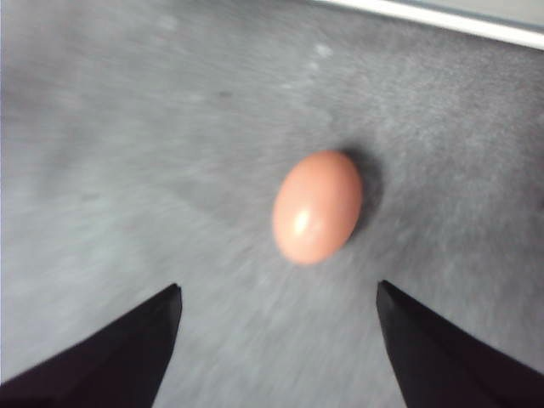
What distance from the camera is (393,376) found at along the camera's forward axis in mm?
197

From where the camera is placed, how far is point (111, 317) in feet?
0.854

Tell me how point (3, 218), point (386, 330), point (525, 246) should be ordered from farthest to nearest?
point (3, 218)
point (525, 246)
point (386, 330)

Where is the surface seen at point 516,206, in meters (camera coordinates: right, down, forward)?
(0.117, 0.002, 0.190)

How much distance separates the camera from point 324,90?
0.234m

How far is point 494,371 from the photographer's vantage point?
0.072m

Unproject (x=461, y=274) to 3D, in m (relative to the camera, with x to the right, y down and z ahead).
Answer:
(0.092, 0.036, 0.194)

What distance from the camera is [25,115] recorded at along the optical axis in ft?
1.058

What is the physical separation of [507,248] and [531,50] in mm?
103

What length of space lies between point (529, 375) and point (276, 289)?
16.3 cm

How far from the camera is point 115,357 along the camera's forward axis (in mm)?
82

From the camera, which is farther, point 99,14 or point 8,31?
point 8,31

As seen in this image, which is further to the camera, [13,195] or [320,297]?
[13,195]

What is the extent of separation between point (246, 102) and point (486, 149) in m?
0.144

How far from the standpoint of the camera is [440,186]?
0.667 feet

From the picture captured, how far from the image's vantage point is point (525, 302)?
0.600ft

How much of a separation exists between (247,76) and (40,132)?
0.605 feet

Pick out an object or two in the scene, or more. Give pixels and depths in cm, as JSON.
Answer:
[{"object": "egg", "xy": [317, 207], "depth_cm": 18.7}]
